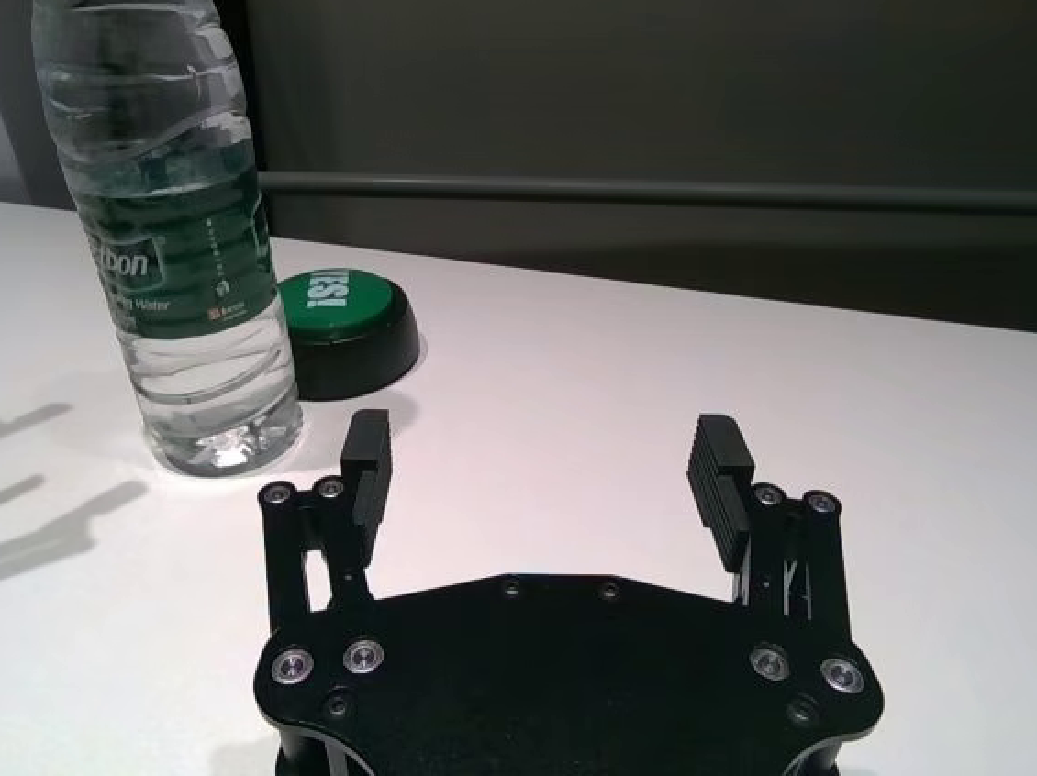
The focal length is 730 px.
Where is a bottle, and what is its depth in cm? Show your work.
Location: (133, 52)
Endpoints: (74, 198), (254, 160)
Apparent span = sqrt((254 - 74)**2 + (198 - 160)**2) = 184 px
Actual span ~ 5.9 cm
Distance from the camera = focal length * actual span / apparent span = 730 * 5.9 / 184 = 23.4 cm
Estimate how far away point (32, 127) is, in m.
0.60
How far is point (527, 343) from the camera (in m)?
0.39
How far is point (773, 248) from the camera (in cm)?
91.2
